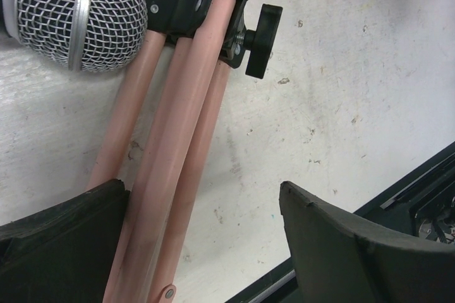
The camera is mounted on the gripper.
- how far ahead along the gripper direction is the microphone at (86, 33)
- 0.019 meters along the approach axis.
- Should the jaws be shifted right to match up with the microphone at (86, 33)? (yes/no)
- no
